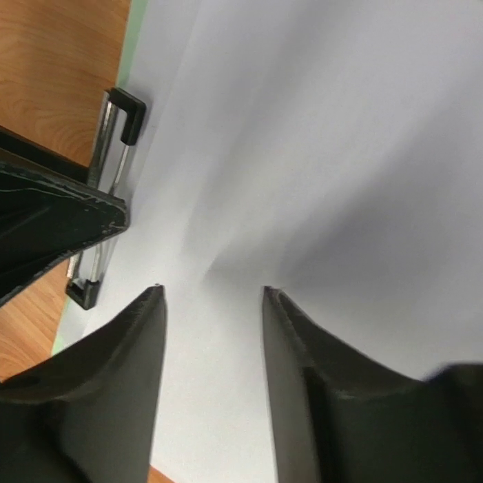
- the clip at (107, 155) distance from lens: 7.1 in
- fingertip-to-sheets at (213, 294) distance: 1.4 in
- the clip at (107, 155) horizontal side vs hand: left
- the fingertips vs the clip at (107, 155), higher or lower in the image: lower
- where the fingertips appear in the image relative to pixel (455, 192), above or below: below
